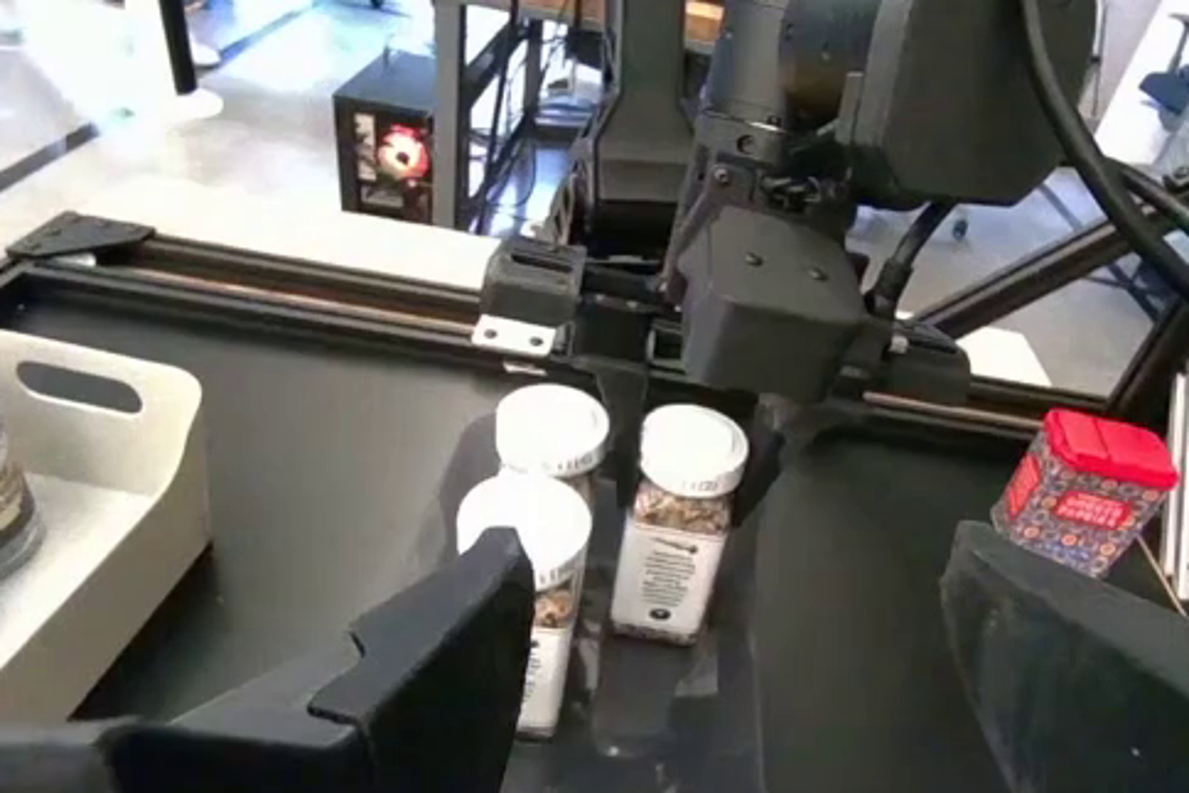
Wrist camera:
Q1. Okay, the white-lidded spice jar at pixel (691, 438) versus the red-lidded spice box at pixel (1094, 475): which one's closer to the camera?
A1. The white-lidded spice jar

